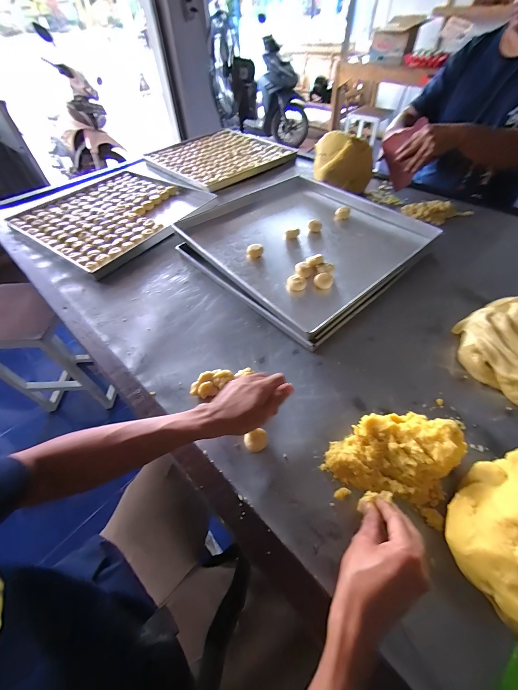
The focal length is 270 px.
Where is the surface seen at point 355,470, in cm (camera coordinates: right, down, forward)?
(13.9, 18.1, 39.2)

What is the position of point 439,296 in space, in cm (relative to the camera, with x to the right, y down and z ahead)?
(40.7, -11.1, 61.3)

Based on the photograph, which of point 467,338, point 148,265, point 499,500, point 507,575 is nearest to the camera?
point 507,575

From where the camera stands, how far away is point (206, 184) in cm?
103.5

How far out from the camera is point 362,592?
0.261 meters

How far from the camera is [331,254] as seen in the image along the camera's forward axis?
27.21 inches

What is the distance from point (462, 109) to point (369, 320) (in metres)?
1.020

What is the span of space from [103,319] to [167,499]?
1.370ft

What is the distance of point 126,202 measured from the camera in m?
0.965

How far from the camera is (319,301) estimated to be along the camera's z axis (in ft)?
1.933

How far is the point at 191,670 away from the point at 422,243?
87.6cm

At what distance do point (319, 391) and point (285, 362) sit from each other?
88mm

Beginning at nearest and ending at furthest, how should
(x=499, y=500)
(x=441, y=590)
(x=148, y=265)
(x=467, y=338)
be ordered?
1. (x=499, y=500)
2. (x=441, y=590)
3. (x=467, y=338)
4. (x=148, y=265)

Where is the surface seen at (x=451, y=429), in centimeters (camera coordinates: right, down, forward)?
(24.4, 10.7, 34.4)

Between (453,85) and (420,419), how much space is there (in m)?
1.241

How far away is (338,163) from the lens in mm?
882

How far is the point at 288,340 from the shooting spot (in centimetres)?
57.6

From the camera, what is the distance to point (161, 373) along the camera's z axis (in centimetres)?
53.1

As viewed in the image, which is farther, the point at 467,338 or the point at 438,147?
the point at 438,147

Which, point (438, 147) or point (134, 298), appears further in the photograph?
point (438, 147)

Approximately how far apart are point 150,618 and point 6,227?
1136 mm

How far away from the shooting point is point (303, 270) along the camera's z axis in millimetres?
629

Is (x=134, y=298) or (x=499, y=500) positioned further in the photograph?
(x=134, y=298)
